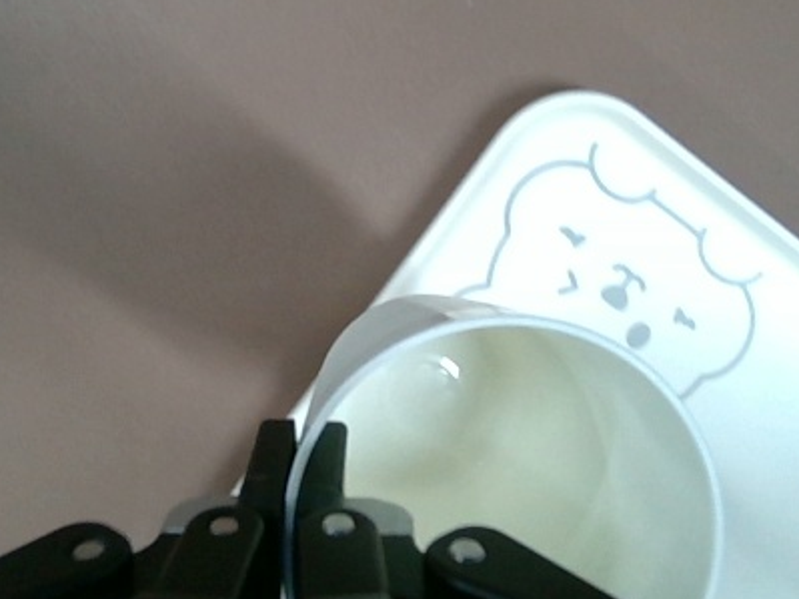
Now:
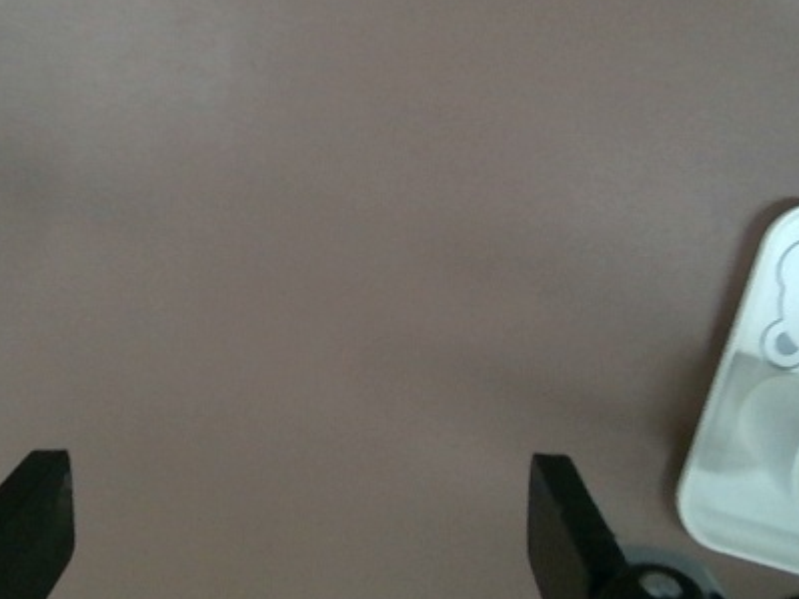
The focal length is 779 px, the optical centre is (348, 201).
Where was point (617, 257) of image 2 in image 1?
[250, 79]
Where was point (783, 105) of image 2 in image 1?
out of view
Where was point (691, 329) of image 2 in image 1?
[335, 251]
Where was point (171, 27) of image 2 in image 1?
out of view
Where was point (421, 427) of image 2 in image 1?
out of view
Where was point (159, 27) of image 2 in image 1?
out of view
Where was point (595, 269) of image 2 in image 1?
[204, 86]
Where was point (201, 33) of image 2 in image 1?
out of view
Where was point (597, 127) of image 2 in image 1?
out of view
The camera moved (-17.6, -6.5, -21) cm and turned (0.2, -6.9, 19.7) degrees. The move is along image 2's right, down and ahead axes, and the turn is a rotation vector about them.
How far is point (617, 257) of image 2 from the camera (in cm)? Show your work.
Same point in image 1: (250, 79)
Lens distortion: small
Corrected for the turn = (250, 79) rotated by (-0.2, 6.9, -19.7) degrees = (308, 107)
Parallax in x = 308 − 617 = -309 px
Pixels from centre = 308 − 348 = -40 px
Depth = (focal length × move right − pixels from centre × move ahead) / parallax = (779 × (-17.6) − (-40) × (-21)) / (-309) = (-13710.4 − 840) / (-309) = -14550.4 / (-309) = 47.1 cm
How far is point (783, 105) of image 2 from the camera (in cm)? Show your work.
Same point in image 1: out of view, so can't triangulate
Depth ≈ 46.0 cm
